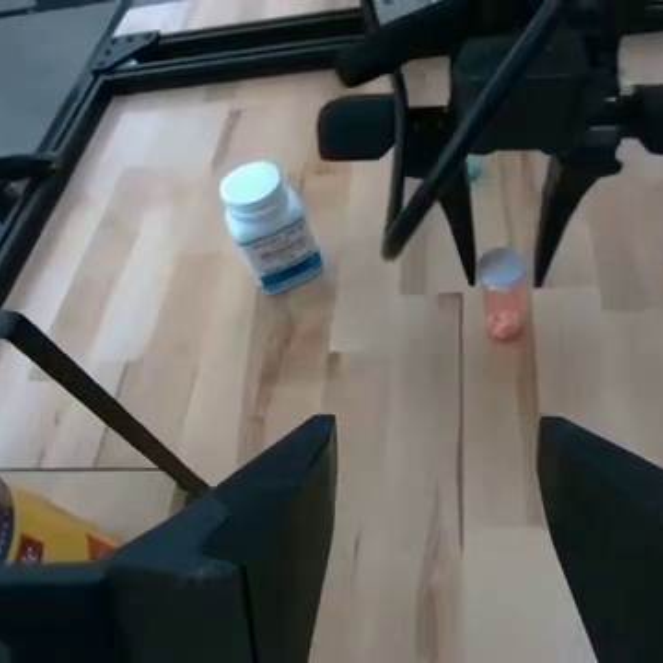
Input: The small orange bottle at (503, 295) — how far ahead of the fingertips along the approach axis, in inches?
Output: 9 inches
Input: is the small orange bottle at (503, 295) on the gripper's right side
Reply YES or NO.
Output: YES
